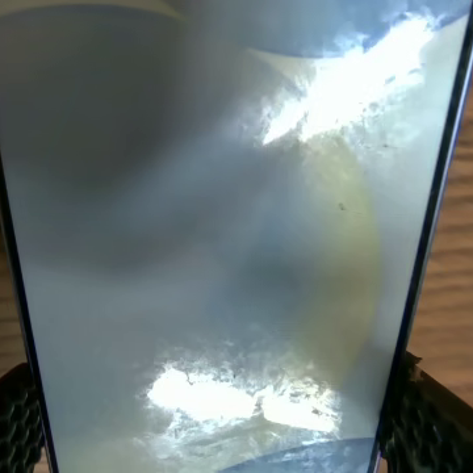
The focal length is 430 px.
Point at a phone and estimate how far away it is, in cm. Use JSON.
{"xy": [220, 132], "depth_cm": 6.7}
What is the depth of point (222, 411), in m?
0.089
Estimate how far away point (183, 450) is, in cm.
9.3
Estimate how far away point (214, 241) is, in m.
0.075
